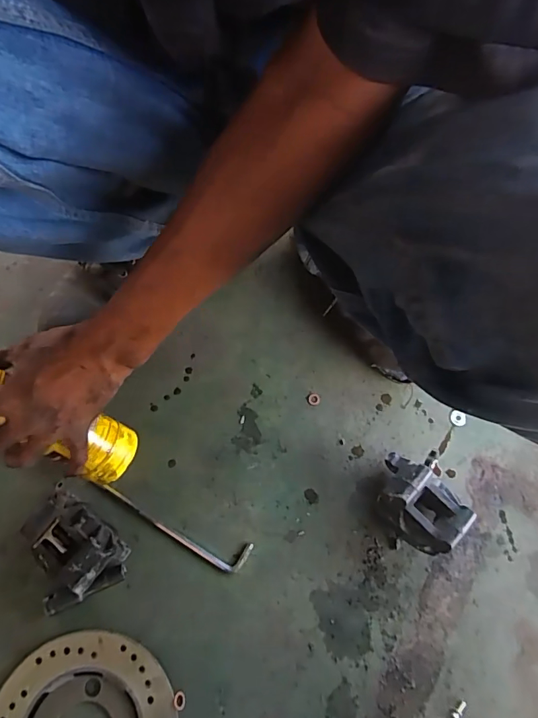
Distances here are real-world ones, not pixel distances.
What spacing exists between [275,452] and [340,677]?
0.228m

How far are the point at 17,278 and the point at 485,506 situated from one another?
632 mm

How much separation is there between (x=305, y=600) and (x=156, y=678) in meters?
0.160

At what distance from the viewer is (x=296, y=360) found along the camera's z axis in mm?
539

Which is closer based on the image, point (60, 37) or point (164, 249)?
point (60, 37)

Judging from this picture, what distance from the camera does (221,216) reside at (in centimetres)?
29.2

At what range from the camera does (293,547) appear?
47.3 centimetres

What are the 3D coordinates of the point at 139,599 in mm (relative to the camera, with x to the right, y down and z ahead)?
(-133, 247, 453)

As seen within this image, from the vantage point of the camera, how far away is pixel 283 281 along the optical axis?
0.561 meters

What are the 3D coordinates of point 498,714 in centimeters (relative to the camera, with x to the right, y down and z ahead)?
(22.7, 35.0, 43.5)

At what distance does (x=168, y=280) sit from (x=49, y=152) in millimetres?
107

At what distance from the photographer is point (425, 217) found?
0.645ft

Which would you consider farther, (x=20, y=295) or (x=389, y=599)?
(x=20, y=295)

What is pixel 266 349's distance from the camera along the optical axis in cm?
54.2

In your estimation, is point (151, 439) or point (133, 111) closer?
point (133, 111)

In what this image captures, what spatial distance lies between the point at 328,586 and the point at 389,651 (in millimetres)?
84

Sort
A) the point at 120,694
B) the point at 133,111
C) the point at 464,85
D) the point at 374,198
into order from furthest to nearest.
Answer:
the point at 120,694, the point at 133,111, the point at 374,198, the point at 464,85

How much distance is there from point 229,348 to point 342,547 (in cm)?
26.0

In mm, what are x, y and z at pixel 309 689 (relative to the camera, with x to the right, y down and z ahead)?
(40, 325, 434)

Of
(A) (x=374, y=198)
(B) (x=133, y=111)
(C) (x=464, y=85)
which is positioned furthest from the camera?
(B) (x=133, y=111)

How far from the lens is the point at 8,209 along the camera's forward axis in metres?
0.292

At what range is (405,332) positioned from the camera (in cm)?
24.1

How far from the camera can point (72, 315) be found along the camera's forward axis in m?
0.471
